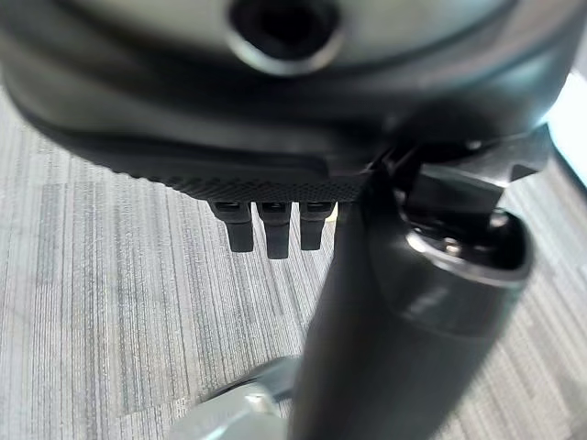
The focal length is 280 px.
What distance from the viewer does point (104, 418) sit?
47.5 cm

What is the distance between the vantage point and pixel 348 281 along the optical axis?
2.86 inches

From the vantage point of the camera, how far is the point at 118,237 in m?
0.579

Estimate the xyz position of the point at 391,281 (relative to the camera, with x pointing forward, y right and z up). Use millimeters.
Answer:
(63, 19, -12)

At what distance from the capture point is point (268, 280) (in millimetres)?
620

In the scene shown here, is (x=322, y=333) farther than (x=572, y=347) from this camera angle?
No

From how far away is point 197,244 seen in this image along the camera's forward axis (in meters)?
0.609

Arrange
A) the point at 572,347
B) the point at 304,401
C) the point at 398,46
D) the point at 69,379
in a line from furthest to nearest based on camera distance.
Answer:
the point at 572,347 → the point at 69,379 → the point at 304,401 → the point at 398,46

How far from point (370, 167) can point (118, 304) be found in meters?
0.628

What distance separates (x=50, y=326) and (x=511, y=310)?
2.282ft

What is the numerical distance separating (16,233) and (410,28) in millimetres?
770

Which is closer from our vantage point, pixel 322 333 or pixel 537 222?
pixel 322 333

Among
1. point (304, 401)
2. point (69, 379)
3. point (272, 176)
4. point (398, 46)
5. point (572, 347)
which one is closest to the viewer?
point (398, 46)

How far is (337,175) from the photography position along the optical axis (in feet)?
0.221

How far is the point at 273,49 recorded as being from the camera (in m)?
0.045

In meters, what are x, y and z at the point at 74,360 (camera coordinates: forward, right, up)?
(0.494, -0.415, -0.232)

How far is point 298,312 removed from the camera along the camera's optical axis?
61.4 centimetres

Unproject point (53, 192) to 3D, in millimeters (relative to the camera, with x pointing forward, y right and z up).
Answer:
(580, -531, 82)

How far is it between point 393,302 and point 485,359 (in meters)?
0.030

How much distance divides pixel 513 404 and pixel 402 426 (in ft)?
2.573

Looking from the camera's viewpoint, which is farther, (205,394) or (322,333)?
(205,394)

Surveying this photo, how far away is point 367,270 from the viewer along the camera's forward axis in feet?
0.219

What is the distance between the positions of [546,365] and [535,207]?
479 mm
